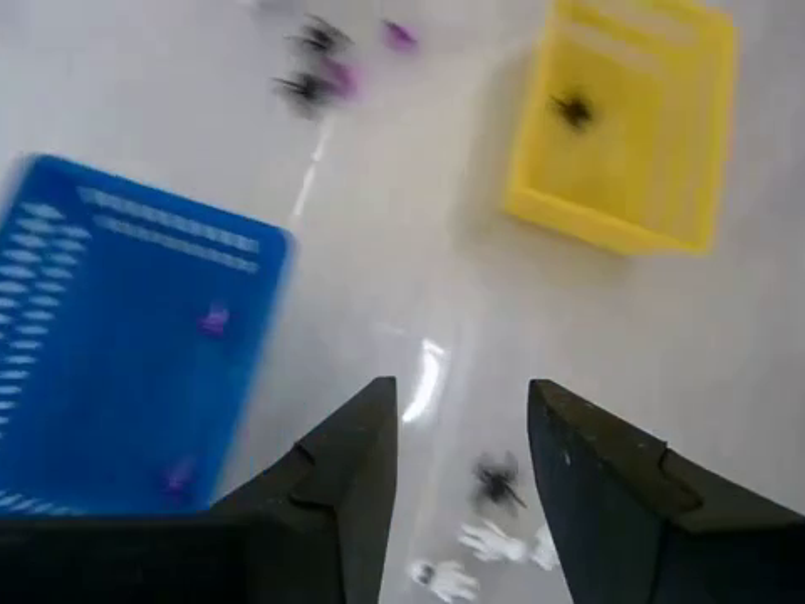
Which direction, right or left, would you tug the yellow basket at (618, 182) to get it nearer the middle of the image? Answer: Left.
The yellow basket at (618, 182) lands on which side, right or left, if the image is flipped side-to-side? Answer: Left.
